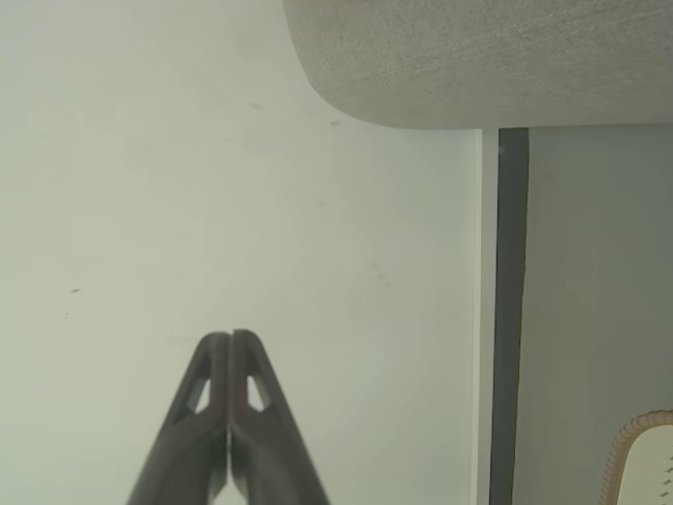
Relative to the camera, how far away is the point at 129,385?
0.569 meters

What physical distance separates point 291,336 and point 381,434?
199mm

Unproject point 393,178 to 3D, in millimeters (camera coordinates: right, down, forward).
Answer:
(65, -86, 642)

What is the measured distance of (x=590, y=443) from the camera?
23.03 inches

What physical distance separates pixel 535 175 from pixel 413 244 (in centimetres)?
15.0

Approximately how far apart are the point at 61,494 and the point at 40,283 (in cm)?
27.5

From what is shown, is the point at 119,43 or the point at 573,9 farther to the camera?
the point at 119,43

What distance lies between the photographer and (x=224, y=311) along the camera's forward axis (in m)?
0.596

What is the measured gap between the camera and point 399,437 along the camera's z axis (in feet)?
2.304

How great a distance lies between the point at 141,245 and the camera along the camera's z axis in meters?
0.554

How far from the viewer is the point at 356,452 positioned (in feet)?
2.242

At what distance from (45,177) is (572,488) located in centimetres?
69.3

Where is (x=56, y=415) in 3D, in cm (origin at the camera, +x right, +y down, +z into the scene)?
(-33.4, 19.2, 54.4)

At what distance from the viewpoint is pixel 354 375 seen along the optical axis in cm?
66.5

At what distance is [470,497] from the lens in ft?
2.483

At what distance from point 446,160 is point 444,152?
0.010 m

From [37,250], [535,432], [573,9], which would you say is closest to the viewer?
[573,9]

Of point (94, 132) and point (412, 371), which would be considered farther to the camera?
point (412, 371)

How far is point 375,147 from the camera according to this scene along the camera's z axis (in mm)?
629

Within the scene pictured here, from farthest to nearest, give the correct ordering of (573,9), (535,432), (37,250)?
(535,432) → (37,250) → (573,9)

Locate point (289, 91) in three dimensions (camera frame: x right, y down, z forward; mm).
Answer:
(-53, -174, 586)

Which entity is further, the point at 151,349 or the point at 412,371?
the point at 412,371

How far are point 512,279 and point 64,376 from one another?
566mm
